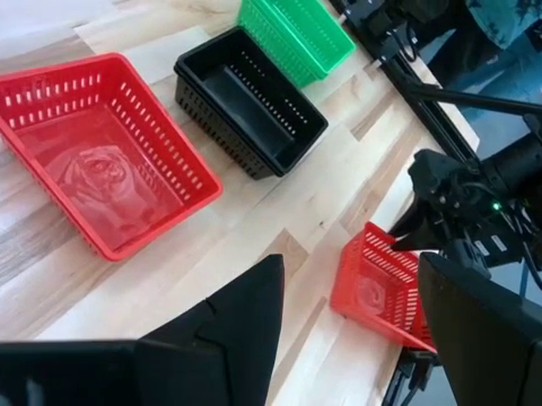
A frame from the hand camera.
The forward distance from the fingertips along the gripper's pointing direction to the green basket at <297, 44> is 42.1cm.
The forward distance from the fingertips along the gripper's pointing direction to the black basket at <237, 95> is 38.4cm.
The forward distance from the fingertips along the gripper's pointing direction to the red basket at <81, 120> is 24.7cm.
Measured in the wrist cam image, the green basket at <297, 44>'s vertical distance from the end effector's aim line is 9.2cm up.
